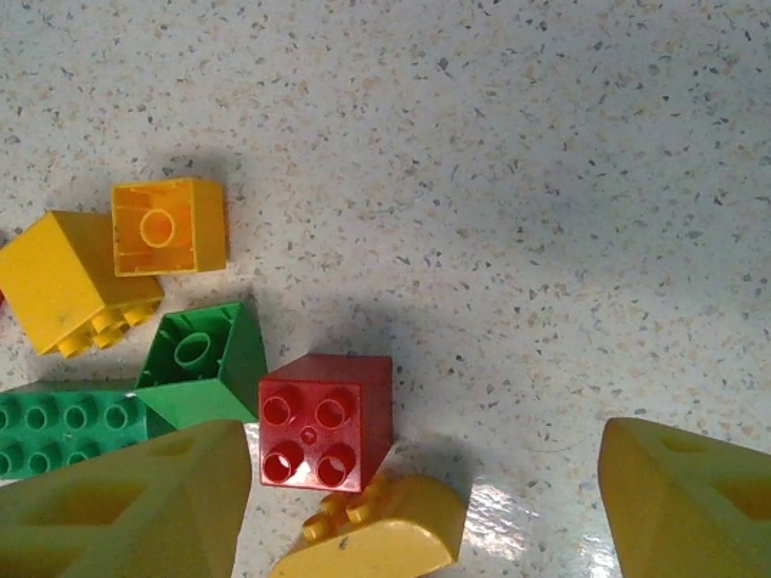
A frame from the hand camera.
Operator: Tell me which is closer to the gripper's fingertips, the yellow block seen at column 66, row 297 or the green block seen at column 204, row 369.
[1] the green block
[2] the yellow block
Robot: 1
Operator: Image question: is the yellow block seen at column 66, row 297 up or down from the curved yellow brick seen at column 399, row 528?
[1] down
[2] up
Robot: 2
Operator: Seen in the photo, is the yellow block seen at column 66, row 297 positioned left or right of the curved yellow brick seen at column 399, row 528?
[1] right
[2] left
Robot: 2
